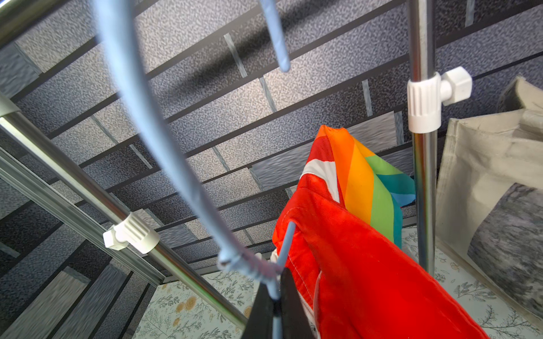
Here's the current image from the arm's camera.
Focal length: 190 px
pixel x=283, y=73 z-depth: 375 mm
viewer distance to pixel x=99, y=218: 608 mm
pixel x=99, y=218–pixel x=247, y=75 distance: 643 mm
pixel x=151, y=273 to pixel x=434, y=110 depth separation: 547 mm
straight-line distance pixel x=151, y=273 to pixel x=434, y=110: 944 mm
